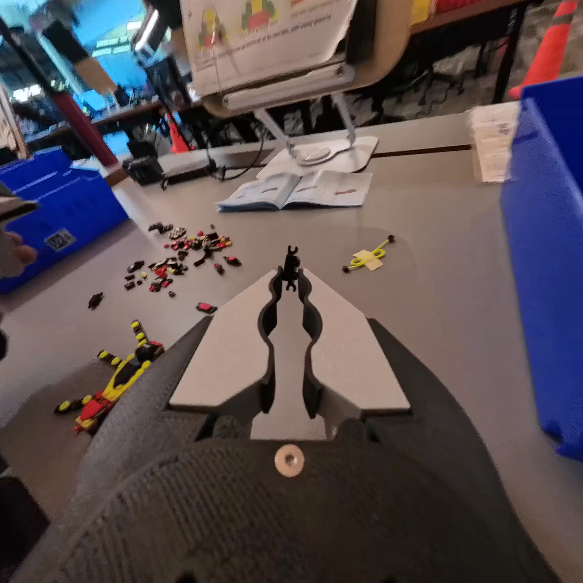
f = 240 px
Could you estimate how far the spot at <282, 425> is from the camera?
I'd say 7 inches.
Could you estimate how far the spot at <456, 192> is from the camera?
I'd say 12 inches.
Could you estimate how far the spot at <340, 435> is from the camera?
I'd say 2 inches.
